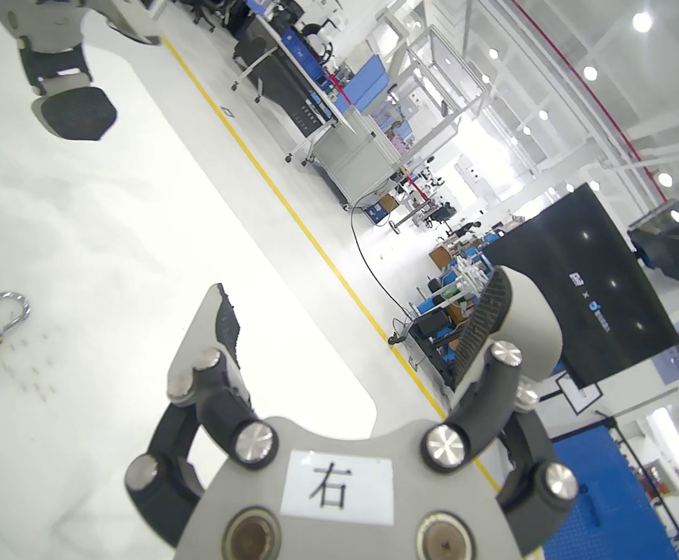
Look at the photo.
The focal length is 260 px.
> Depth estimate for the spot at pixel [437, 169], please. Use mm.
5381 mm
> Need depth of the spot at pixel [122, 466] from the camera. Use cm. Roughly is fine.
23 cm
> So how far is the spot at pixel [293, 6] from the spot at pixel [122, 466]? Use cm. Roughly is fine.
478 cm
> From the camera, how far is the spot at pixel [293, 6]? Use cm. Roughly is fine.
306 cm
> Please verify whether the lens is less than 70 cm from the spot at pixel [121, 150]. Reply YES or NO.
YES
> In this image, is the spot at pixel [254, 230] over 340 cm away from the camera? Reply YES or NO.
NO
